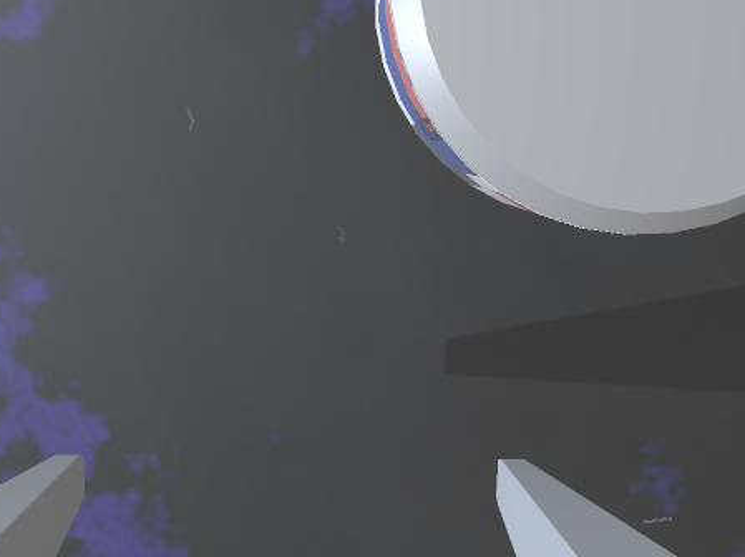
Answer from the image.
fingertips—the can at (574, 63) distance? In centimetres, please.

7.7 centimetres from the fingertips.

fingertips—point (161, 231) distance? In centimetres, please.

6.2 centimetres from the fingertips.

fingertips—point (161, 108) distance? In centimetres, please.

7.8 centimetres from the fingertips.

